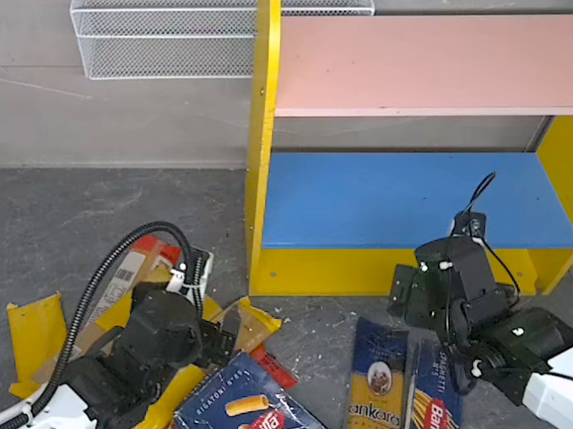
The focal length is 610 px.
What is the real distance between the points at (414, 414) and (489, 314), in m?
0.327
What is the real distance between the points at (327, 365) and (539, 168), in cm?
49.8
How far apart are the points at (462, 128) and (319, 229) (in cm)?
47.5
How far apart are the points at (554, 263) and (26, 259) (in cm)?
87.7
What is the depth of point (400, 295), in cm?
75.9
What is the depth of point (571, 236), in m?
0.951
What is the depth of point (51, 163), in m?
1.253
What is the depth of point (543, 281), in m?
1.039
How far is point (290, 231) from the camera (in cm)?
91.7
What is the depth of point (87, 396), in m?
0.582
